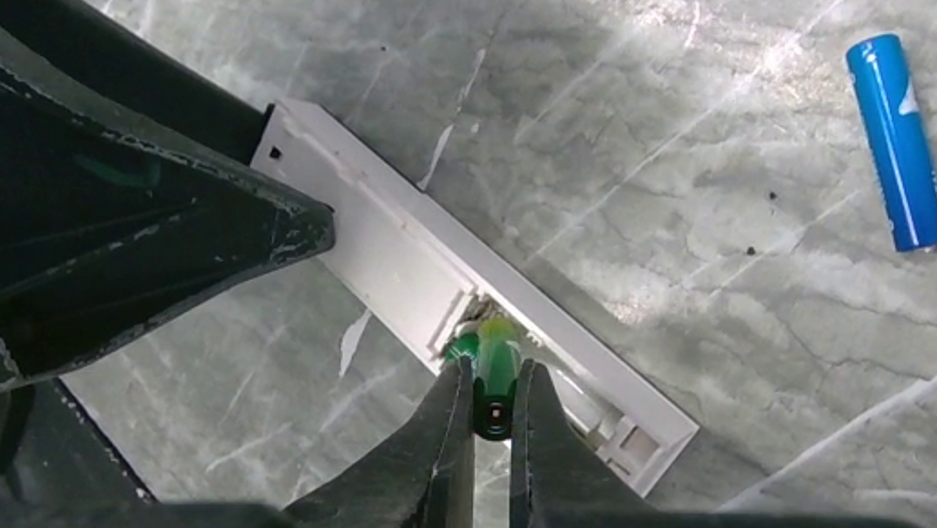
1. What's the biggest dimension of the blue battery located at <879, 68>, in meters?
0.042 m.
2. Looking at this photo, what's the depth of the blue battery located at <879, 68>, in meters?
0.139 m.
